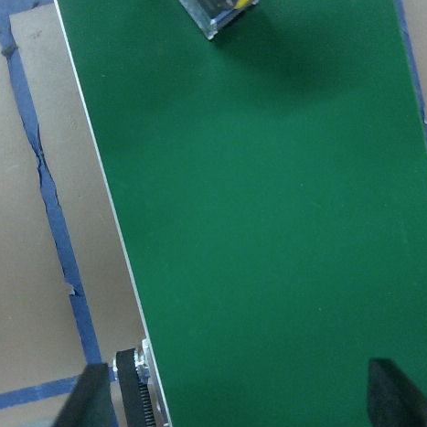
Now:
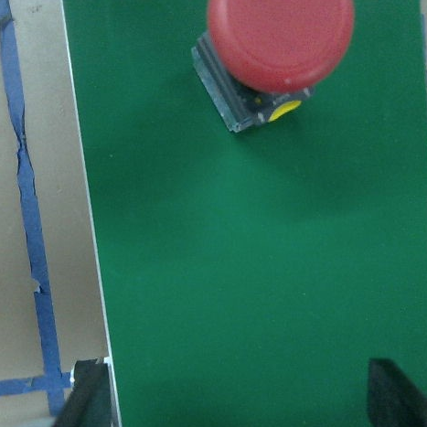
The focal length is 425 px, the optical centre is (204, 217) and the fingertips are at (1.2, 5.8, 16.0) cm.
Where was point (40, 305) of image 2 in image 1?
[77, 307]
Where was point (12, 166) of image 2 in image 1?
[34, 181]
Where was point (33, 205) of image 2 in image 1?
[58, 214]
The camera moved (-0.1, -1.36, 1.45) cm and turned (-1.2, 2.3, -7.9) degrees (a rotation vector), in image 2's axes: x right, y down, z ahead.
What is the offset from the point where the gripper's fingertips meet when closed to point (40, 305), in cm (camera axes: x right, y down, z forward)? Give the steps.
In image 1: (77, 307)
Lens distortion: small
Corrected for the turn = (77, 307) rotated by (1.2, -2.3, 7.9) degrees = (48, 279)
Disparity in y = 279 - 305 = -26 px
Pixels from centre = 279 - 217 = 62 px
Depth = (focal length * move down - pixels from centre * move ahead) / disparity = (425 * (-1.36) - 62 * 1.45) / (-26) = (-578 - 89.9) / (-26) = -667.9 / (-26) = 25.7 cm
Right of the camera = (x - centre x) * depth / focal length = (40 - 204) * 25.7 / 425 = -9.9 cm
Down from the camera = (y - centre y) * depth / focal length = (305 - 217) * 25.7 / 425 = 5.3 cm
Offset = (right, down, depth) - fingertips = (-9.9, 5.3, 25.7) - (1.2, 5.8, 16.0) = (-11.1, -0.5, 9.7) cm
Between the fingers? no
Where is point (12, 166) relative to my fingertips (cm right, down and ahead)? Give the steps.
In image 1: (34, 181)
Lens distortion: small
Corrected for the turn = (34, 181) rotated by (1.2, -2.3, 7.9) degrees = (21, 147)
Disparity in y = 147 - 166 = -19 px
Pixels from centre = 147 - 217 = -70 px
Depth = (focal length * move down - pixels from centre * move ahead) / disparity = (425 * (-1.36) - (-70) * 1.45) / (-19) = (-578 - (-101.5)) / (-19) = -476.5 / (-19) = 25.1 cm
Right of the camera = (x - centre x) * depth / focal length = (12 - 204) * 25.1 / 425 = -11.3 cm
Down from the camera = (y - centre y) * depth / focal length = (166 - 217) * 25.1 / 425 = -3.0 cm
Offset = (right, down, depth) - fingertips = (-11.3, -3.0, 25.1) - (1.2, 5.8, 16.0) = (-12.5, -8.8, 9.1) cm
Between the fingers? no
